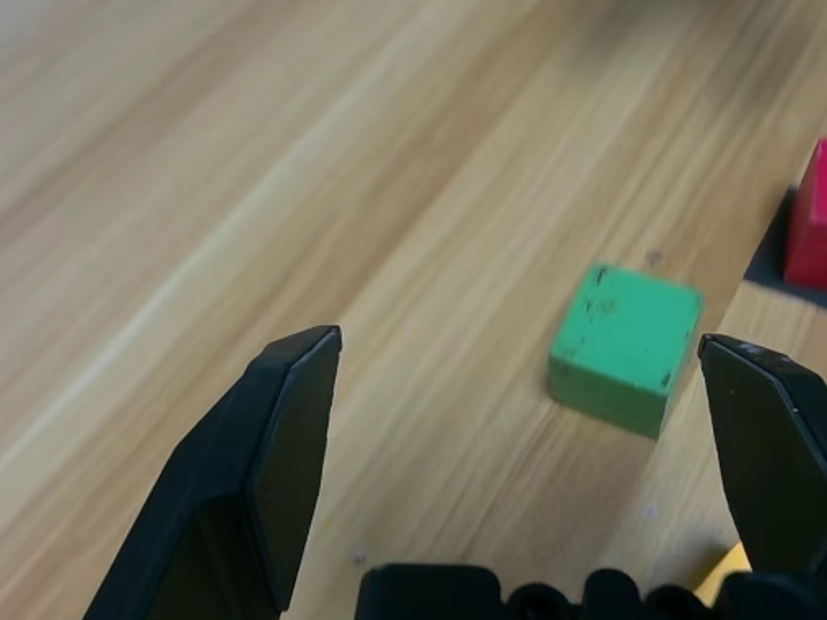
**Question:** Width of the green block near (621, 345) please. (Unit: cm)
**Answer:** roughly 4.0 cm

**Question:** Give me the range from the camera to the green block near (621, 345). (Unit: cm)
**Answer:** Somewhere near 20.3 cm.

